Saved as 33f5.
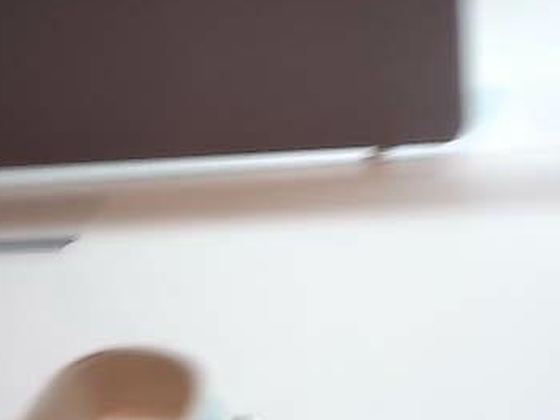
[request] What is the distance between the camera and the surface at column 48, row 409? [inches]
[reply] 19.5 inches
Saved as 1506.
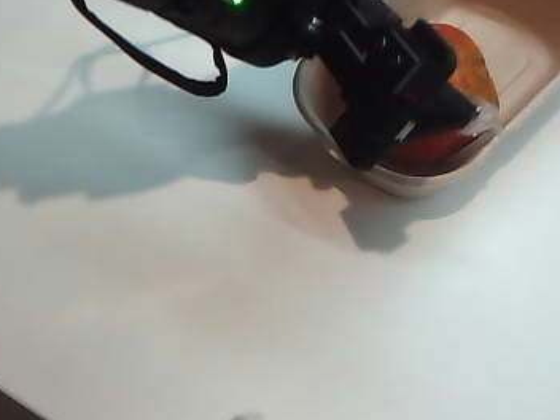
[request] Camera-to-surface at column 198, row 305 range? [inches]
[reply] 15.0 inches
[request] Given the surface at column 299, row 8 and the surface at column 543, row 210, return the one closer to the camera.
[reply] the surface at column 299, row 8
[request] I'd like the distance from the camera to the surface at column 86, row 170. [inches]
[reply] 16.7 inches
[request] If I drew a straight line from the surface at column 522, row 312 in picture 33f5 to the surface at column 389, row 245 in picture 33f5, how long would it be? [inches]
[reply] 5.6 inches
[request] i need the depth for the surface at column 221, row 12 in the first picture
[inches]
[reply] 27.8 inches
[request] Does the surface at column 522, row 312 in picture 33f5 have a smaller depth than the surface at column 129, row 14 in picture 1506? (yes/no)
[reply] no
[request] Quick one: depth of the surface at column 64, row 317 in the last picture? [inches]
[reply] 15.1 inches
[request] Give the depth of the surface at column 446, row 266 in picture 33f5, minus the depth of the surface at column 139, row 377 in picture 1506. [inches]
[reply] 10.7 inches
